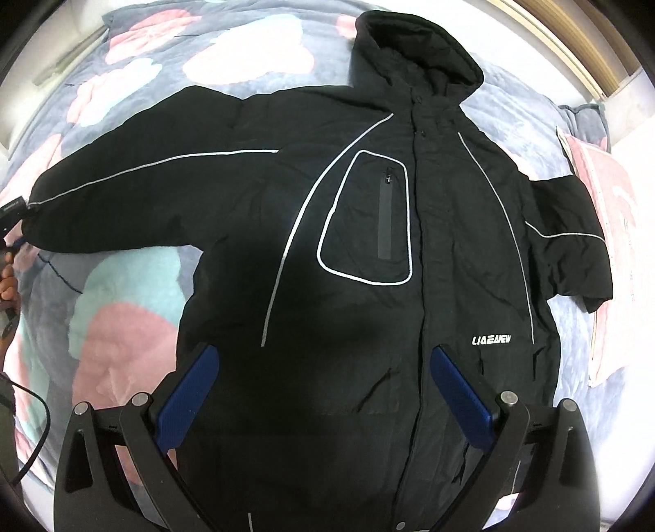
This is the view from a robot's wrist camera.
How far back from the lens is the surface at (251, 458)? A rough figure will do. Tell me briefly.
It's about 0.19 meters away.

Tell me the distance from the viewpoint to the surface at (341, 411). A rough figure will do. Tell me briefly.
Somewhere near 0.21 meters.

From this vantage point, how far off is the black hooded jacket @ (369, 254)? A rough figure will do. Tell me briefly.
It's 0.26 meters away.

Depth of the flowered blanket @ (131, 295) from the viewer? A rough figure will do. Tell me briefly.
I'd estimate 0.21 meters.

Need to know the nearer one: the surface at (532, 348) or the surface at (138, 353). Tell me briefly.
The surface at (138, 353).

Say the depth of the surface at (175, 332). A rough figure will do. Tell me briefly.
Somewhere near 0.22 meters.

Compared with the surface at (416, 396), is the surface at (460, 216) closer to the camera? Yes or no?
No.

